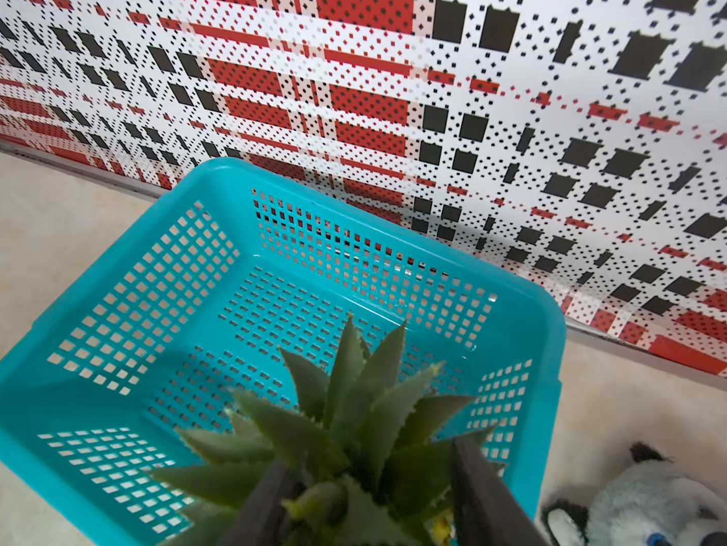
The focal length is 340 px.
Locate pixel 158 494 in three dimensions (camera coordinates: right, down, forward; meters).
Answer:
(-0.140, 0.142, 0.239)

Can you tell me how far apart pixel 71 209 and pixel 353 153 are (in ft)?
1.282

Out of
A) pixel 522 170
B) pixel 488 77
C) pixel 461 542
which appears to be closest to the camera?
pixel 461 542

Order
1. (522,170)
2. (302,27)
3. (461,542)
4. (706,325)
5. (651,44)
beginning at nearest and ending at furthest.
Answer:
(461,542) → (651,44) → (302,27) → (522,170) → (706,325)

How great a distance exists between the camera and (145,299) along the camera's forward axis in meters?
0.321

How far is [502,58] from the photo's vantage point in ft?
0.721

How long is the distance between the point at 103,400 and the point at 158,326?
0.227 feet

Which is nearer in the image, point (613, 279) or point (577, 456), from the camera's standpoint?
point (577, 456)

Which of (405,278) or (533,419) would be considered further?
(405,278)

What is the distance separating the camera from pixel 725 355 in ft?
1.098

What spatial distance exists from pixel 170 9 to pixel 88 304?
0.763 feet

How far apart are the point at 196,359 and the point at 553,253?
0.374 meters

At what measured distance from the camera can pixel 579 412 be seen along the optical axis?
0.319 metres

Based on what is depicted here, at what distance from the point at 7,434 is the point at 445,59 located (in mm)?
366

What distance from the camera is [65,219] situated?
45.0 centimetres

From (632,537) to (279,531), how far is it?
266 mm

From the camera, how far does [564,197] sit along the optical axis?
286mm

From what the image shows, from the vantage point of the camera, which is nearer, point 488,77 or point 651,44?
point 651,44

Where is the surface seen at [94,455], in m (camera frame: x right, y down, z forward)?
(-0.188, 0.119, 0.246)

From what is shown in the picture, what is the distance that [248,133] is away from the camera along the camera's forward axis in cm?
37.0

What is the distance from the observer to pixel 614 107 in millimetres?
216

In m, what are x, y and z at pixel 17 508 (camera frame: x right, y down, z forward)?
(-0.290, 0.185, 0.297)

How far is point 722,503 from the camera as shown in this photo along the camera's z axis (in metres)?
0.209
